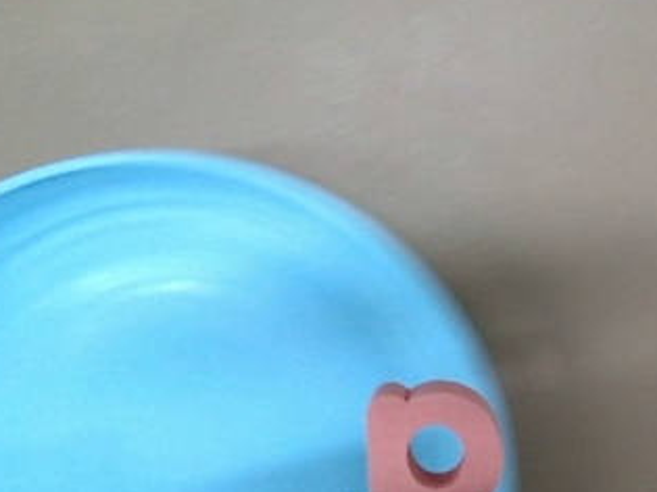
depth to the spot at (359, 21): 24.3 cm
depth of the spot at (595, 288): 24.4 cm
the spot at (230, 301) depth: 24.7 cm
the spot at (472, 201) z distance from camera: 24.5 cm
